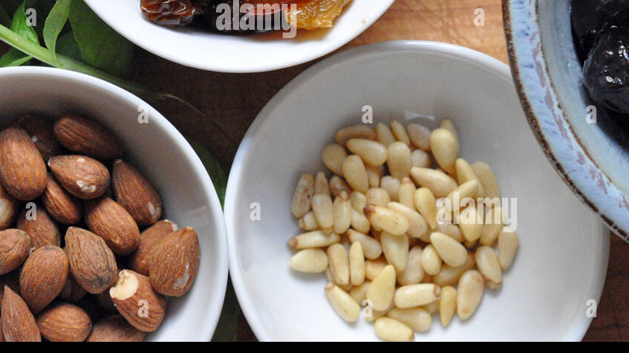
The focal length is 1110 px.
Can you tell how far the white bowl of almonds at (30, 218) is from the camera (millimeters)? Reply in plain English.
The range from the camera to the white bowl of almonds at (30, 218) is 303 millimeters.

Can you estimate how far the white bowl of pine nuts at (406, 207) is from the almond at (20, 163) (millimeters)? Reply in plain English.
As the crow flies, the almond at (20, 163) to the white bowl of pine nuts at (406, 207) is 108 millimeters.

How long would a straight line from the white bowl of almonds at (30, 218) to the spot at pixel (269, 19) be (millimeters)? Reply in plain English.
The Euclidean distance from the white bowl of almonds at (30, 218) to the spot at pixel (269, 19) measures 85 millimeters.

Give me the depth of the almond at (20, 163). (in millimeters) Reply in plain English.
The estimated depth of the almond at (20, 163) from the camera is 296 millimeters.

Find the distance between the white bowl of pine nuts at (406, 207) and the camera. (in millimeters) Reply in plain English.
Seen from the camera, the white bowl of pine nuts at (406, 207) lies at a depth of 316 millimeters.

Depth estimate for the spot at pixel (31, 299), please. (in millimeters) Reply in plain English.
From where the picture was taken, the spot at pixel (31, 299) is about 295 millimeters away.

Estimate how far from the lens the spot at pixel (269, 19) is. (in millimeters) Reply in plain English.
From the viewpoint of this photo, the spot at pixel (269, 19) is 293 millimeters away.

